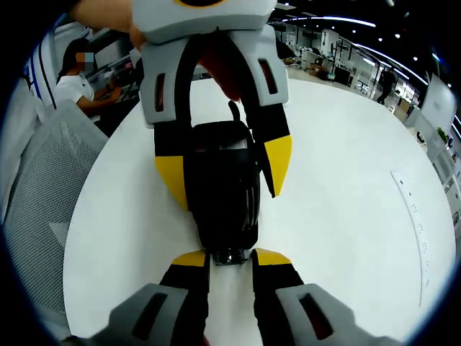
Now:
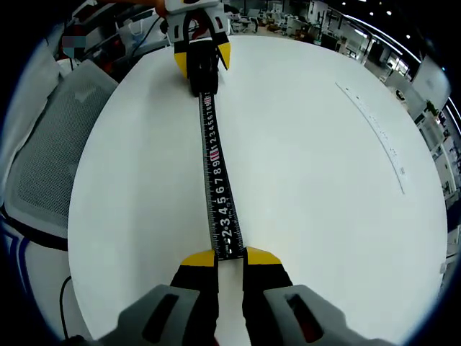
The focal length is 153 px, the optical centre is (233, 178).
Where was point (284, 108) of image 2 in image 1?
[344, 270]
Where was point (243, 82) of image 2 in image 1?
[291, 207]
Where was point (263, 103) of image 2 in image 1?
[321, 266]
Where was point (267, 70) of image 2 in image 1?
[322, 165]
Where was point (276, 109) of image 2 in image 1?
[336, 277]
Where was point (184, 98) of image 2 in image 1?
[191, 241]
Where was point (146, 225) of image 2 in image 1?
out of view
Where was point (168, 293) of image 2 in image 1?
on the gripper
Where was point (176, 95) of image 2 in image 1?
[175, 226]
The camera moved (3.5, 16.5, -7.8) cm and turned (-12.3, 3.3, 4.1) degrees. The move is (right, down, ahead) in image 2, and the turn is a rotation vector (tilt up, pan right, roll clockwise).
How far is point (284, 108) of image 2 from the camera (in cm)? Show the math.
In image 1: (344, 270)
Lens distortion: too large to triangulate
Estimated depth ≈ 20.3 cm
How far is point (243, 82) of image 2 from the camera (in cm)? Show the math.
In image 1: (291, 207)
Lens distortion: too large to triangulate
Estimated depth ≈ 23.4 cm
